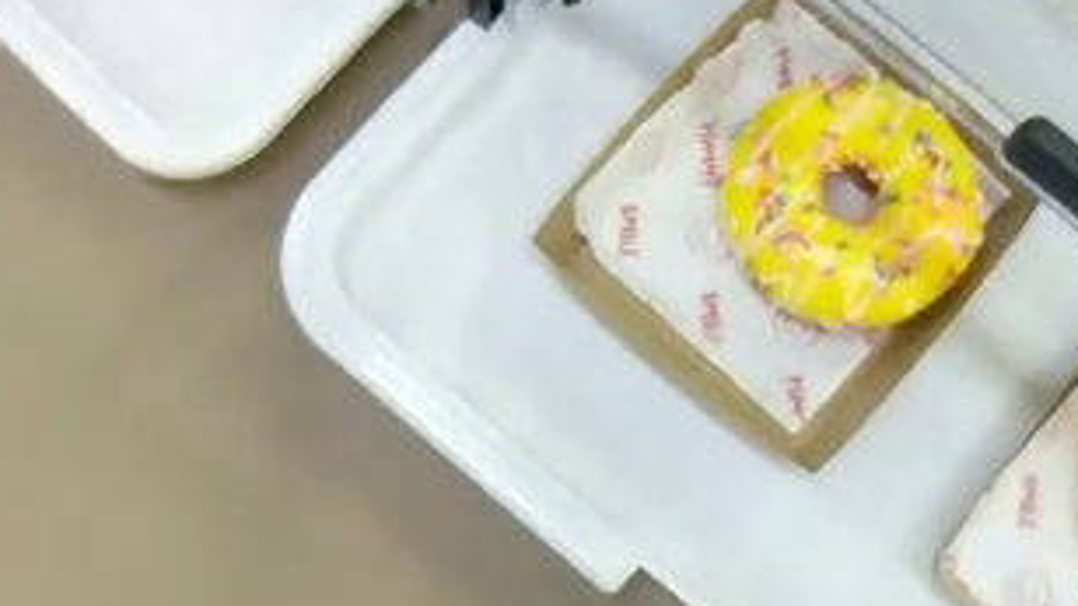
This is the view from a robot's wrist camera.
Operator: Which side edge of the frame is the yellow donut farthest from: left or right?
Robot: Left.
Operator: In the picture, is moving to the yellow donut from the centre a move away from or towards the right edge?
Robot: Towards.
